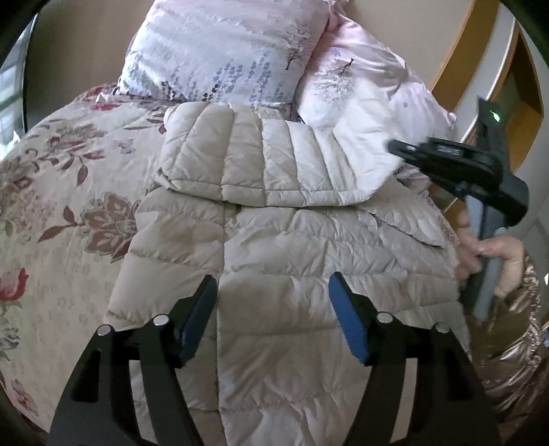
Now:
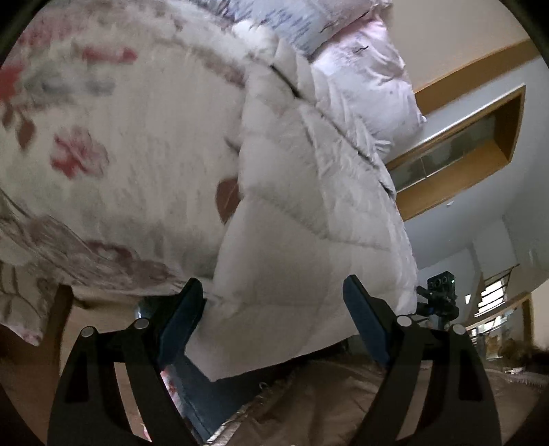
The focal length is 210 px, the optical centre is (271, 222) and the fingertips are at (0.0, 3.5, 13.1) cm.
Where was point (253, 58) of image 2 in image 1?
[153, 186]
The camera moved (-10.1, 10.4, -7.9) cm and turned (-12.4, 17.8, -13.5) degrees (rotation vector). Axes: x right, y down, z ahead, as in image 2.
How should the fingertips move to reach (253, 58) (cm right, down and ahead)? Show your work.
In image 1: (153, 186)
Lens distortion: large, but it has little effect on this depth
Without the rotation = (153, 186) rotated by (12.4, -17.8, 13.5) degrees = (51, 70)
Shift in x = 51 - 253 = -202 px
Pixels from centre = 51 - 271 = -220 px
Depth = (focal length × move right - pixels from centre × move ahead) / shift = (210 × (-10.1) - (-220) × (-7.9)) / (-202) = (-2121 - 1738) / (-202) = -3859 / (-202) = 19.1 cm
Right of the camera ≈ -2.2 cm
Down from the camera ≈ -19.3 cm
Offset = (right, down, depth) - fingertips = (-2.2, -19.3, 19.1) - (0.0, 3.5, 13.1) = (-2.2, -22.8, 6.0) cm
Is that point where the fingertips would close? no
